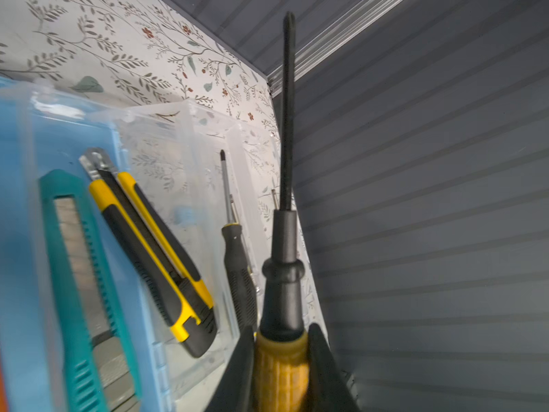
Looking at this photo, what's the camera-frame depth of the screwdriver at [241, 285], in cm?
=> About 17.6 centimetres
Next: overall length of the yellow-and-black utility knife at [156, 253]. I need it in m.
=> About 0.163 metres
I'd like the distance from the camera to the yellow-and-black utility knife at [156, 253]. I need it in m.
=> About 0.176 metres
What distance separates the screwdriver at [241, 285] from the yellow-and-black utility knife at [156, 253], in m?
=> About 0.068 metres
